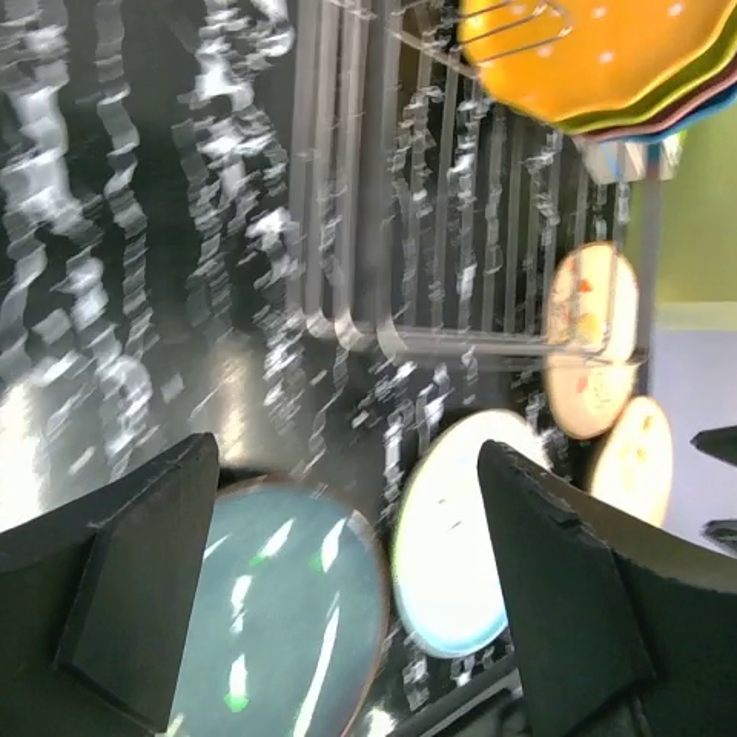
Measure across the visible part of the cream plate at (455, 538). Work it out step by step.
True size: about 20.7 cm
Opposite edges: (429, 655), (496, 409)
Apparent size = sqrt((496 - 429)^2 + (655 - 409)^2) = 255 px
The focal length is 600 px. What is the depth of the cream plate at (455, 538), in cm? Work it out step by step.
Depth = focal length * true size / apparent size = 600 * 20.7 / 255 = 48.7 cm
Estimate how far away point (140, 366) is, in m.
0.315
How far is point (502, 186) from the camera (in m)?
0.515
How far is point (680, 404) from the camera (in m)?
0.797
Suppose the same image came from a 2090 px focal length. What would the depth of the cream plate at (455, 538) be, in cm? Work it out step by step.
Depth = focal length * true size / apparent size = 2090 * 20.7 / 255 = 169.7 cm
